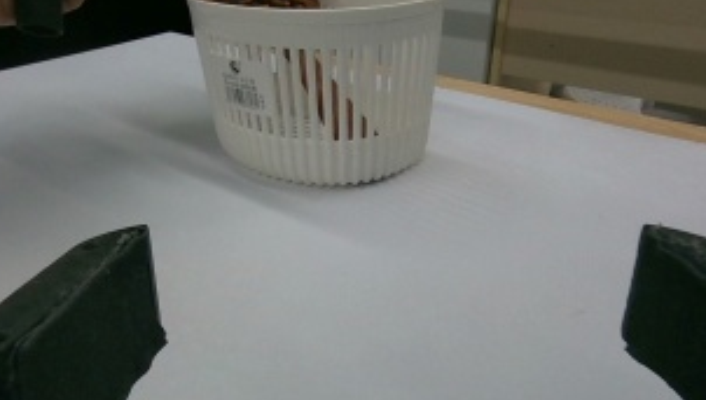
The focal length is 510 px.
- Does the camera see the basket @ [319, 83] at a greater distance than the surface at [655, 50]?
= no
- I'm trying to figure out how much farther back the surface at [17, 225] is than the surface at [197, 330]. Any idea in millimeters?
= 68
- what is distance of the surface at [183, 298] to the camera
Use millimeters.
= 219
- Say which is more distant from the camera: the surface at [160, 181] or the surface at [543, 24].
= surface at [543, 24]
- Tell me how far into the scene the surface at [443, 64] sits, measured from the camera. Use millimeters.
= 1566
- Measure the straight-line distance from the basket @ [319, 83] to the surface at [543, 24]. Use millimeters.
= 1298
